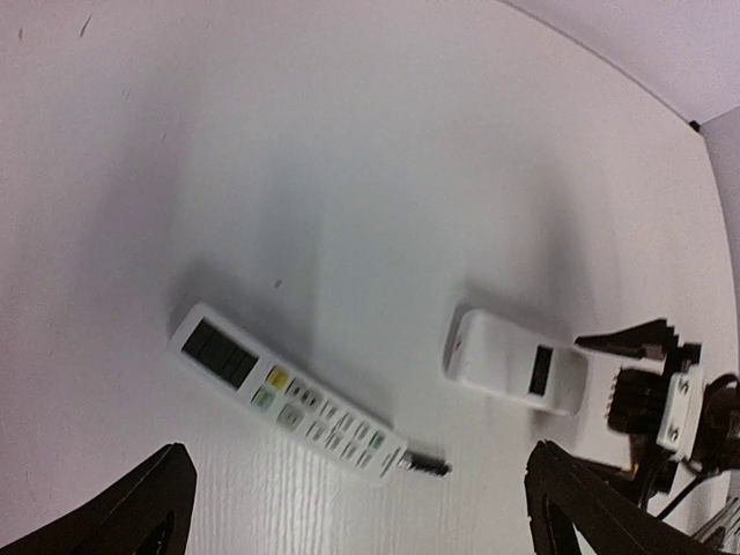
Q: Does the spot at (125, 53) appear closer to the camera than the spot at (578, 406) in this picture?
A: yes
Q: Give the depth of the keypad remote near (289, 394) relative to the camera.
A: The keypad remote near (289, 394) sits about 20.6 centimetres away.
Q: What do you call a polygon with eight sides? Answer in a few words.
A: An octagon
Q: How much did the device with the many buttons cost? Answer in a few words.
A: Can't tell from the photo.
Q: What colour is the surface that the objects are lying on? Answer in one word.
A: White
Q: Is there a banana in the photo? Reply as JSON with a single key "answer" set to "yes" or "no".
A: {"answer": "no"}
